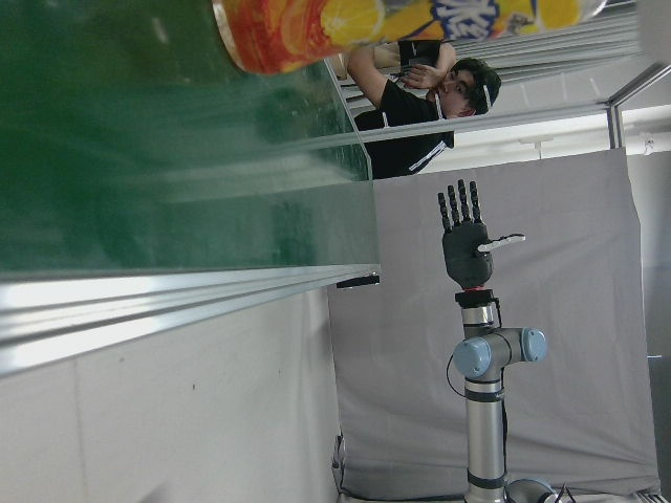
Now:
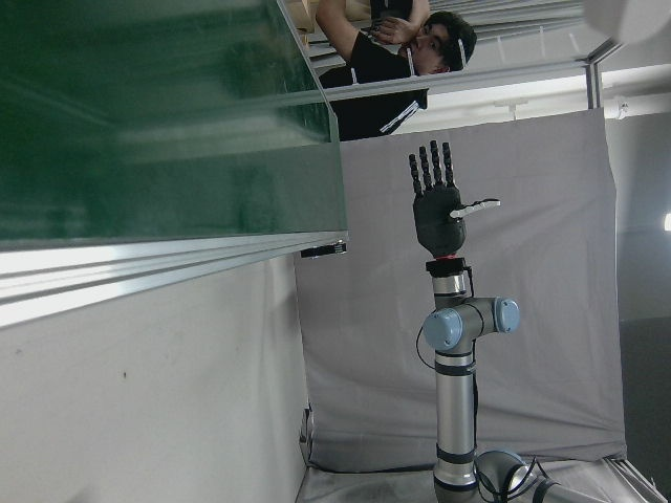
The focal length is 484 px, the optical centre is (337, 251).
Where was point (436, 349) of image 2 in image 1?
[466, 376]
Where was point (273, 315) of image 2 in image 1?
[309, 343]
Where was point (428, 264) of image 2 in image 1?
[457, 295]
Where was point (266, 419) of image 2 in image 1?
[304, 441]
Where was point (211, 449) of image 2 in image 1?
[258, 462]
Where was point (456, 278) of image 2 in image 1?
[484, 309]
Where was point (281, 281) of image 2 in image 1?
[317, 310]
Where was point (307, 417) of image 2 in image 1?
[339, 444]
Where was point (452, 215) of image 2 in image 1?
[479, 249]
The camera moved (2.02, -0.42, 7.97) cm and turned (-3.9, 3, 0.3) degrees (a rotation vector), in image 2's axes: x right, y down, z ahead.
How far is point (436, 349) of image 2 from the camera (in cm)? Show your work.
In image 1: (466, 376)
Lens distortion: small
With the camera's turn undone = (466, 376) rotated by (3.9, -3, -0.3) degrees = (438, 340)
Disparity in y = 340 − 349 = -9 px, too small to triangulate
Depth ≈ 95.9 cm
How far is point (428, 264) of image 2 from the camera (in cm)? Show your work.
In image 1: (457, 295)
Lens distortion: small
With the camera's turn undone = (457, 295) rotated by (3.9, -3, -0.3) degrees = (430, 261)
Disparity in y = 261 − 264 = -3 px, too small to triangulate
Depth ≈ 109.4 cm
